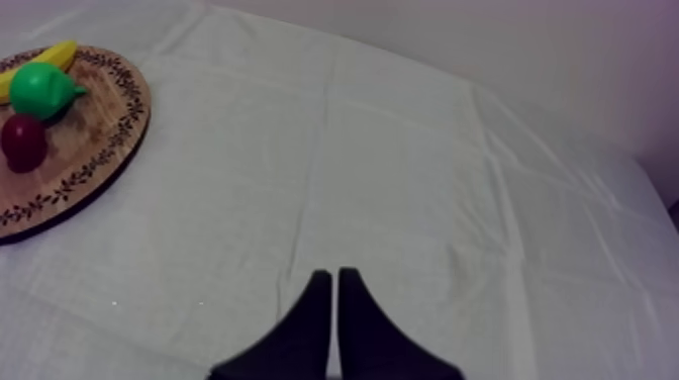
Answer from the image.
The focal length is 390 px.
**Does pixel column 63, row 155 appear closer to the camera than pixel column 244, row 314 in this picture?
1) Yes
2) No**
2

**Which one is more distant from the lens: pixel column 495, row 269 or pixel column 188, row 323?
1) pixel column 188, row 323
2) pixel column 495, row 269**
2

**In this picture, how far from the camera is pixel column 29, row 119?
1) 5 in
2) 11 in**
2

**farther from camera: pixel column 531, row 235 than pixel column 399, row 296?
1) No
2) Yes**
2

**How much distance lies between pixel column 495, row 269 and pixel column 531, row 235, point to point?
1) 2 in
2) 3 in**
2

